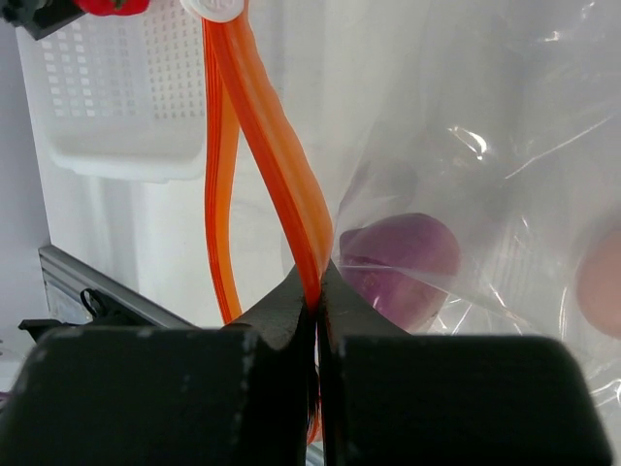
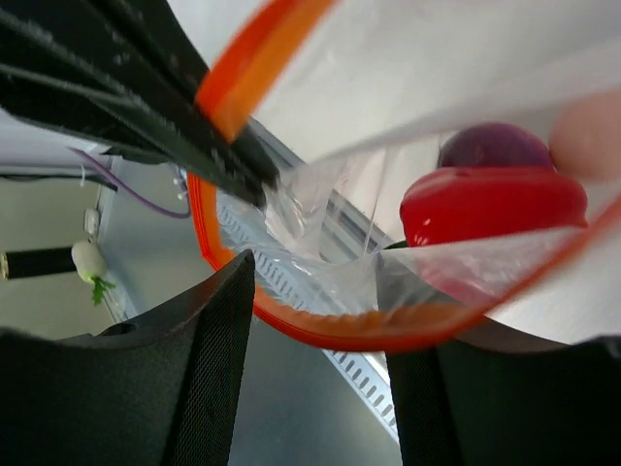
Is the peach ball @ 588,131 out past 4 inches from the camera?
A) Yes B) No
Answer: A
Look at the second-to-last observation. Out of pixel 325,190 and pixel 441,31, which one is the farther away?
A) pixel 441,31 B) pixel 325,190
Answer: B
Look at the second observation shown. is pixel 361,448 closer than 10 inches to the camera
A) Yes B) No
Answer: B
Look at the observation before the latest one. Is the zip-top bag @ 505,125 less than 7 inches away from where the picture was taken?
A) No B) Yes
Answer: A
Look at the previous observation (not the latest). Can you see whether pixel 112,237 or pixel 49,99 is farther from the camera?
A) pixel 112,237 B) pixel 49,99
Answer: A
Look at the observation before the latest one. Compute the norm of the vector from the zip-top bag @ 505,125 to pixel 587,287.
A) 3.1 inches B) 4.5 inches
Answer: B
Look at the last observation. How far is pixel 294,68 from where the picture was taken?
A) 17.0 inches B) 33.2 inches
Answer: A
